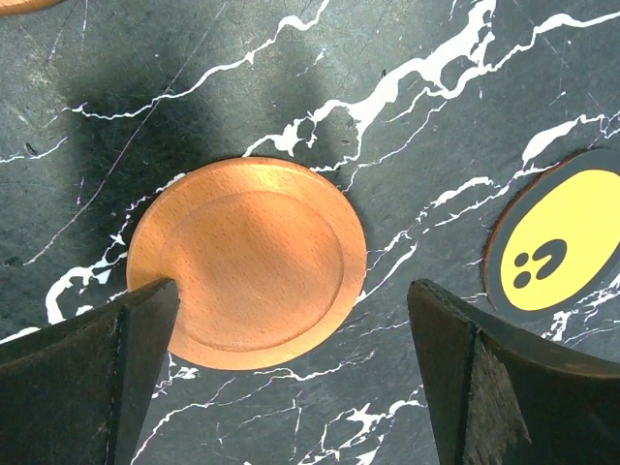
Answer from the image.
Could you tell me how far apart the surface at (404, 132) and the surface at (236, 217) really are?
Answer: 6.9 centimetres
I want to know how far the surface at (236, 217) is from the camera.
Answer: 14.5 centimetres
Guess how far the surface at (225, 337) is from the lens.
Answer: 16.3 centimetres
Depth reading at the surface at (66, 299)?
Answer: 15.1 centimetres
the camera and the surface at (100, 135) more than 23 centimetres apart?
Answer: no
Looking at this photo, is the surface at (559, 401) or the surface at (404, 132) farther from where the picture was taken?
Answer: the surface at (404, 132)
